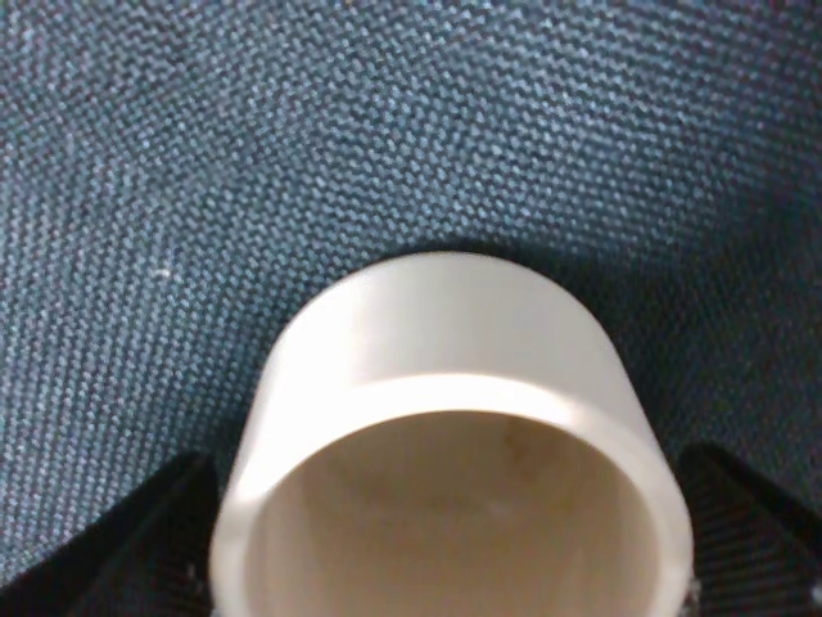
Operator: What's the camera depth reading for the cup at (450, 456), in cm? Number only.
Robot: 12
